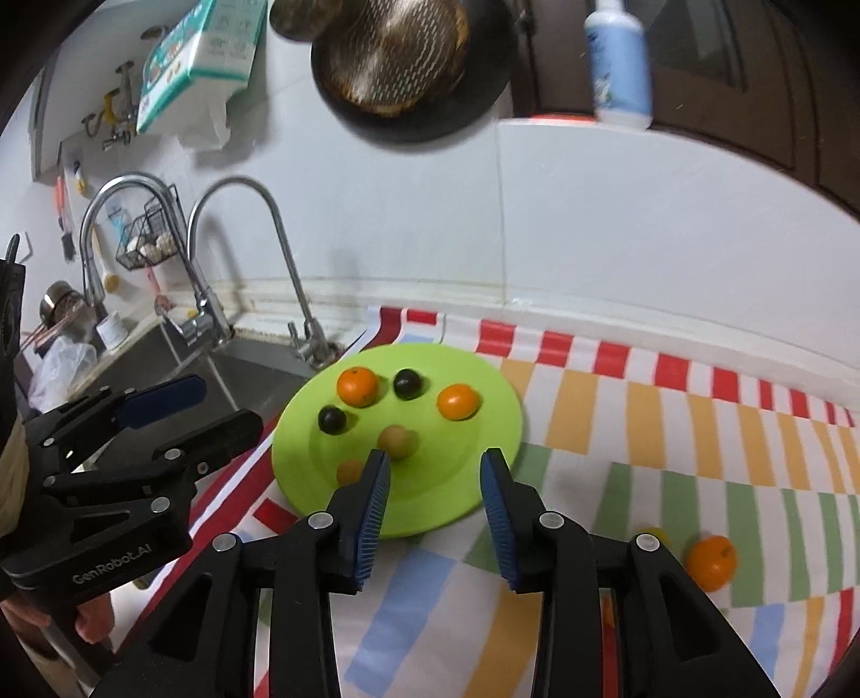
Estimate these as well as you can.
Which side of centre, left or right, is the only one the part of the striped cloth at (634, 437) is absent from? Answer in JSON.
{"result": "left"}
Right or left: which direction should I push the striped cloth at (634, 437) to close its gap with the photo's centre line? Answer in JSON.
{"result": "left"}
